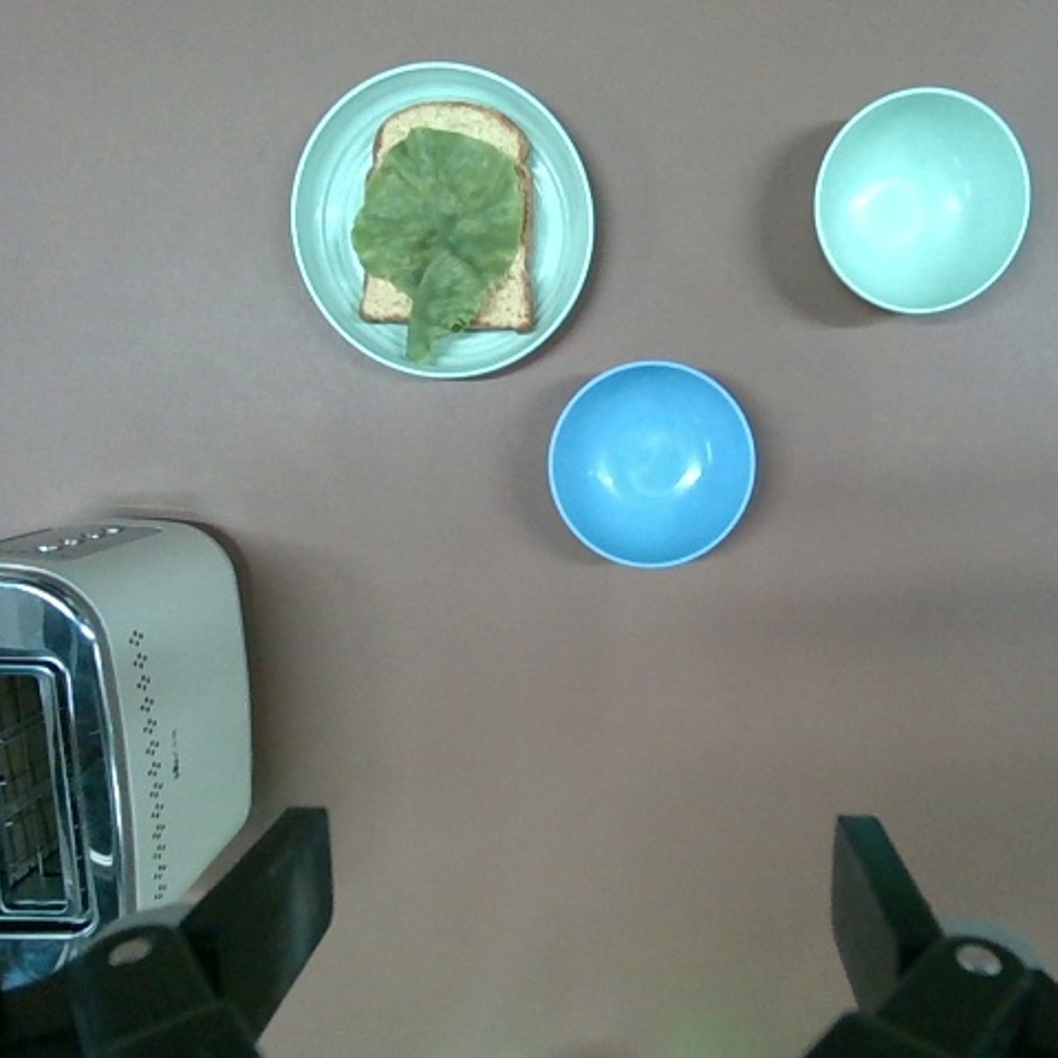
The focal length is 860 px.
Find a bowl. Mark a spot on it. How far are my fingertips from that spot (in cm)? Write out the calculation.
Where the fingertips would meet: at (583, 861), depth ≈ 16.4 cm
Bowl: at (922, 181), depth ≈ 56.6 cm
Ahead = object depth − fingertip depth = 56.6 − 16.4 = 40.2 cm
Right of the fingertips ≈ 20.0 cm
Down from the fingertips ≈ -30.0 cm
Straight-line distance = √(ahead² + right² + down²) = √(40.2² + 20.0² + (-30.0)²) = 54.0 cm
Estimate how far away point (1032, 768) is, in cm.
65.2
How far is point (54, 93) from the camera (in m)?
0.56
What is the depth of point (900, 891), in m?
0.12
